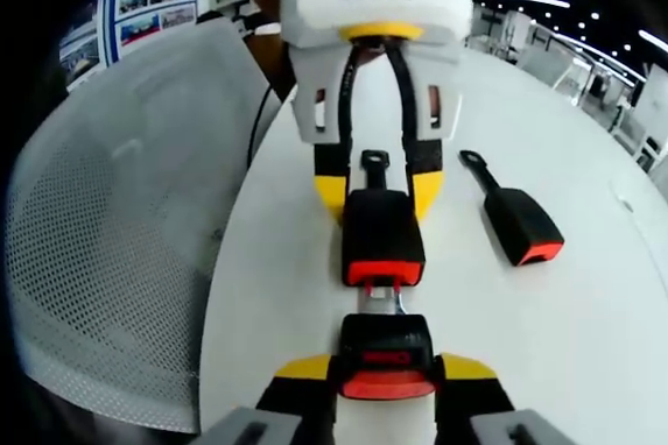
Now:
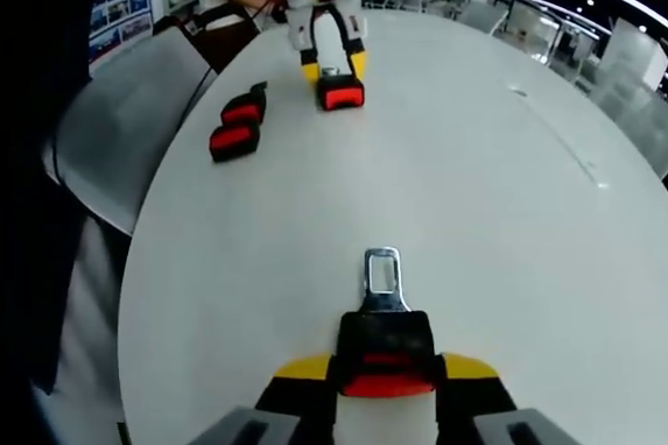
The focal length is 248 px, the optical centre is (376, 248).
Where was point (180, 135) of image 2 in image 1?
[236, 225]
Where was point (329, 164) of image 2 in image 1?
[533, 383]
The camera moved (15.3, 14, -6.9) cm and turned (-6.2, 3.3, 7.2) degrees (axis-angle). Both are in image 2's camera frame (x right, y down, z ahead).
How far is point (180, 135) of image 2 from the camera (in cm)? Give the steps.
Same point in image 1: (236, 225)
Lens distortion: too large to triangulate
Depth by eye: about 24.5 cm
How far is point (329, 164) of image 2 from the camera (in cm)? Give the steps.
Same point in image 1: (533, 383)
Lens distortion: too large to triangulate
Depth by eye: about 21.1 cm
